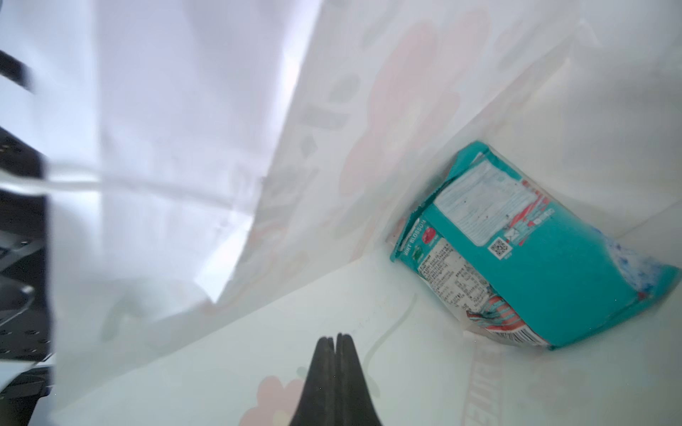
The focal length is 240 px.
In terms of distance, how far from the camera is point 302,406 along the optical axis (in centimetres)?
6.2

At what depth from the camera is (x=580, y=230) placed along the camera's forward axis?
0.17 meters

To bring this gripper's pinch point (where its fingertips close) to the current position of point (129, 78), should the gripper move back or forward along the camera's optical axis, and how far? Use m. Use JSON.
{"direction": "back", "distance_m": 0.048}

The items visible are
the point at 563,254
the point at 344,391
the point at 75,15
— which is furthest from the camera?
the point at 563,254

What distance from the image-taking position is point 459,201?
19.5cm

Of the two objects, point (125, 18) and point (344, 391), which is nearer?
point (125, 18)

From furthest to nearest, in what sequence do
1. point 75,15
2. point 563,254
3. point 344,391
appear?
1. point 563,254
2. point 344,391
3. point 75,15

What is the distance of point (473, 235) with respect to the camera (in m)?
0.19

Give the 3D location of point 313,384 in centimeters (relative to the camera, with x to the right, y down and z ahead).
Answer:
(-0.6, 4.6, 6.9)

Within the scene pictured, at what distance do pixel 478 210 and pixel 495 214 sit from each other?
12 millimetres

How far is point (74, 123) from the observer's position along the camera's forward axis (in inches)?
1.86

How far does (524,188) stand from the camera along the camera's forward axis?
18.7cm

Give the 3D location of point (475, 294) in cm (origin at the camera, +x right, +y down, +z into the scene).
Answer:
(11.3, 6.1, 19.0)

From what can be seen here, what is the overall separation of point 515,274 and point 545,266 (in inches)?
0.76

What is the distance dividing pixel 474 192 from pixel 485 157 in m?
0.03

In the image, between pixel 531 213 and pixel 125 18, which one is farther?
pixel 531 213

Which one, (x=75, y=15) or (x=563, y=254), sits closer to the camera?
(x=75, y=15)

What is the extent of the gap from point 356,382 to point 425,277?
164 mm

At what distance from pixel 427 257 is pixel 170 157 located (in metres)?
0.20

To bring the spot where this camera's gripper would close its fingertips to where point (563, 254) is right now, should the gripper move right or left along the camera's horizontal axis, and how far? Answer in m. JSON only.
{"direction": "right", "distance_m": 0.161}

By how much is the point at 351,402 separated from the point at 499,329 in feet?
0.60

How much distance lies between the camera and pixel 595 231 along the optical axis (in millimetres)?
170

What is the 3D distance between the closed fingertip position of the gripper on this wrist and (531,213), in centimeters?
18.0

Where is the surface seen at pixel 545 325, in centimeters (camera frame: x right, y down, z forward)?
(14.6, 7.3, 16.4)

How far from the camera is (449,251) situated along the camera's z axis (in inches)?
7.74

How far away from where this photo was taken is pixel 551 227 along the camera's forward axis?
0.575ft

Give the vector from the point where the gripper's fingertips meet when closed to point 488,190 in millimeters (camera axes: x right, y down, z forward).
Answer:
(123, -67, 97)
